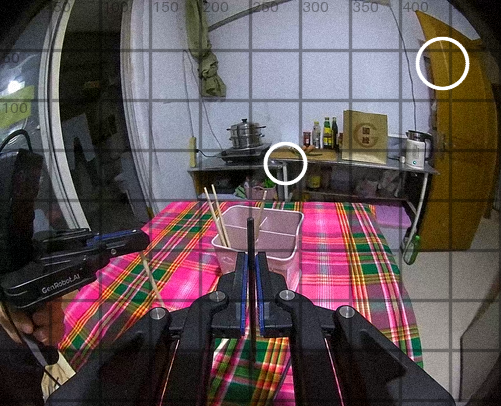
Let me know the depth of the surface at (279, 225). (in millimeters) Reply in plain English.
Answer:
I'd say 358 millimeters.
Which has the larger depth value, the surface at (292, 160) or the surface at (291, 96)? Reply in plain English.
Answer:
The surface at (291, 96) is the farther one.
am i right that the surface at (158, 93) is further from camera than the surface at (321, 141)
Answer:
no
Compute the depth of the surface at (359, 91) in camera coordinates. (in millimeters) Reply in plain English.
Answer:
The depth is 1113 millimeters.
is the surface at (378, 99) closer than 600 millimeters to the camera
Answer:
no
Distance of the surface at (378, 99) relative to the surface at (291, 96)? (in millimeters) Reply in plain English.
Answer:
They're about 726 millimeters apart.
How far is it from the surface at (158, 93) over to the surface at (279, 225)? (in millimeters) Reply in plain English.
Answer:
They're about 1271 millimeters apart.
